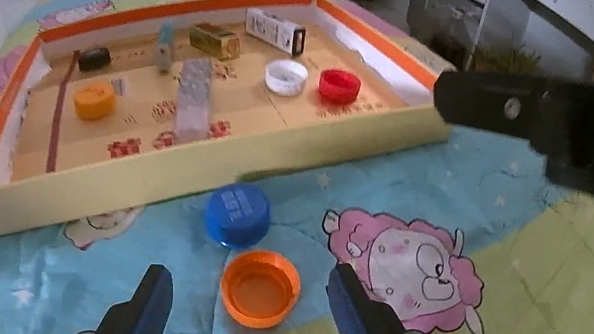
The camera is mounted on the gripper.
Which way does the blue cap at 238,213 have to go in the picture to reach the orange cap at 94,101? Up or down? Answer: up
In this photo, with respect to the red cap at 338,85, does the blue cap at 238,213 appear left or right? Answer: left
Answer up or down. In the frame, which way is the shallow orange-rimmed box at 200,176 from the white cap at 285,77? Answer: down
